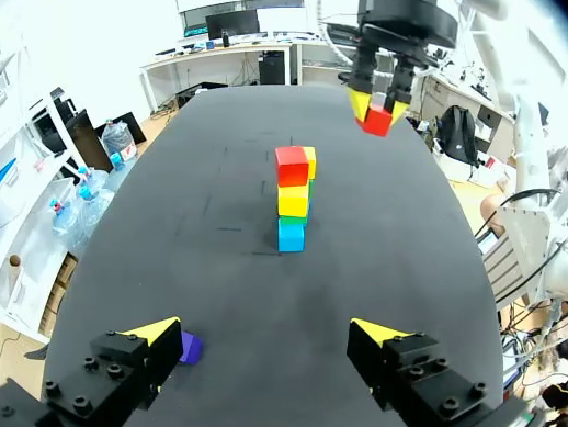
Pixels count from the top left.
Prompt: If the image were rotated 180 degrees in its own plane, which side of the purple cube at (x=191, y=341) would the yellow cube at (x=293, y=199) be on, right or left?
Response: left

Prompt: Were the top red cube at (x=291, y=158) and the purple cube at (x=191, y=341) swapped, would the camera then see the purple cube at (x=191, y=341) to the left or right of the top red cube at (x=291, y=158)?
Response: right

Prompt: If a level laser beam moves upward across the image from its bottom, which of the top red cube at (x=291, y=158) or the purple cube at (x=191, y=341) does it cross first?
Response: the purple cube

